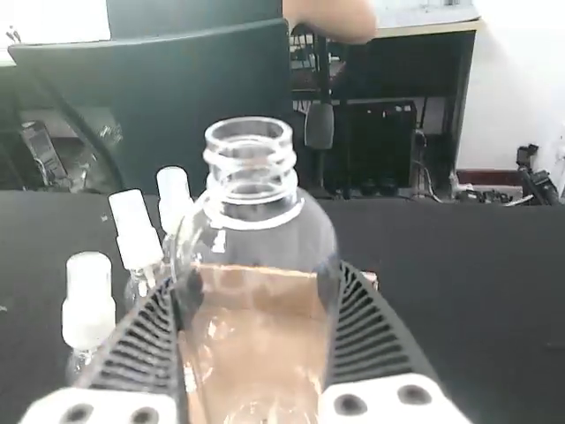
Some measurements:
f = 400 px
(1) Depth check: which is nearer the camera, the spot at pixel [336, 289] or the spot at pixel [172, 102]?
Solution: spot at pixel [336, 289]
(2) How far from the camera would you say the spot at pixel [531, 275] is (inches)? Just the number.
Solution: 13.7
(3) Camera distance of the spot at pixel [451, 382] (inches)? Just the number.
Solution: 11.0
